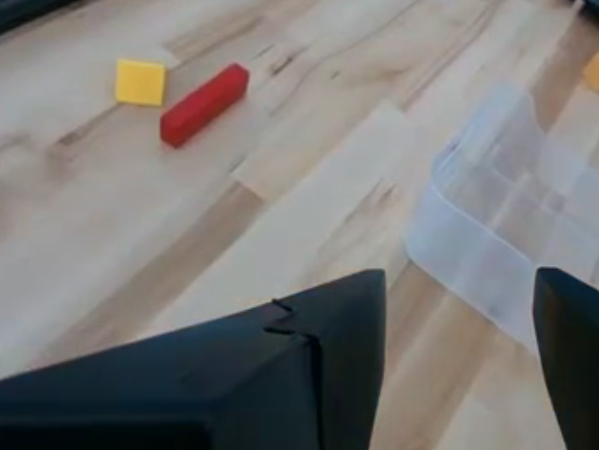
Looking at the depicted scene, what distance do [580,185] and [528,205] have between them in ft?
0.21

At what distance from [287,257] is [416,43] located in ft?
0.87

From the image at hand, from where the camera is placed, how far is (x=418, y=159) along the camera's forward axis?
0.45 metres

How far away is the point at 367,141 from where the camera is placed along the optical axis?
17.67 inches

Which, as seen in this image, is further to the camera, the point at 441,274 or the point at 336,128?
the point at 336,128

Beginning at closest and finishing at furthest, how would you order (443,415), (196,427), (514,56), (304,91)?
(196,427) → (443,415) → (304,91) → (514,56)

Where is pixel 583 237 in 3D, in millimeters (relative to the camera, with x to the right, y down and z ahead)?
(231, 11, 438)

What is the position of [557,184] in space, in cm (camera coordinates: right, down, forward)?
(22.0, -3.5, 46.3)

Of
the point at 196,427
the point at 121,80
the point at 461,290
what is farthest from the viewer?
the point at 121,80

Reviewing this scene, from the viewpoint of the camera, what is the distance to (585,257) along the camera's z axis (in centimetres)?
42.7

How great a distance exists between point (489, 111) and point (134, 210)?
12.14 inches

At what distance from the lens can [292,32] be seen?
1.635ft

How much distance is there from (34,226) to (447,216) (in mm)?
244

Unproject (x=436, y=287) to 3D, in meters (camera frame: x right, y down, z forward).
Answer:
(0.095, 0.043, 0.390)

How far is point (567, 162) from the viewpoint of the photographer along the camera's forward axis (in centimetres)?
48.0

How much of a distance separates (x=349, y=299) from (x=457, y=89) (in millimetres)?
455

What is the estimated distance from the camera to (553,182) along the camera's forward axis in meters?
0.46

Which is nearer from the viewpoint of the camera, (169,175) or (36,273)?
(36,273)

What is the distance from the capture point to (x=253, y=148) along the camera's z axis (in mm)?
425

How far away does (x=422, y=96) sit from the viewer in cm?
48.8

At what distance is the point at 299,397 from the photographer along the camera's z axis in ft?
0.20

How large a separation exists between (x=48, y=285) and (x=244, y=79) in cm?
19.1

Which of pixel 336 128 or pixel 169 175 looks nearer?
pixel 169 175
